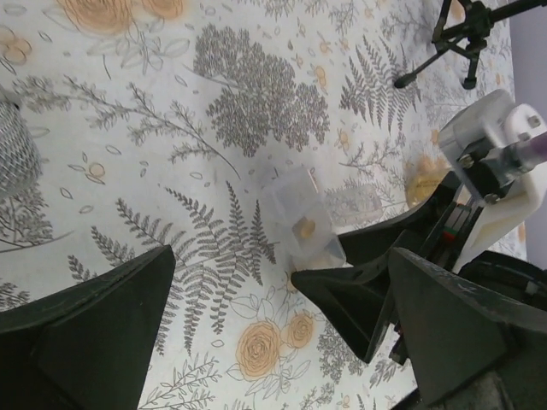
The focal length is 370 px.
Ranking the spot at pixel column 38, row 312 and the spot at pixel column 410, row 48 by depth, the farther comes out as the spot at pixel column 410, row 48.
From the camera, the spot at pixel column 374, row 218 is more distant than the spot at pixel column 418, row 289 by 243 mm.
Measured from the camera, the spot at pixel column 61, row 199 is 185 mm away.
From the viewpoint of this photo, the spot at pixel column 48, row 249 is 180 mm away.
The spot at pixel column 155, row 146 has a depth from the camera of 218 mm.
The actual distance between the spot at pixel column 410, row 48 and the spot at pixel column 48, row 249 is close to 413 mm.
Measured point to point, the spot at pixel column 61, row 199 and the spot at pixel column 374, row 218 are 268 mm apart.
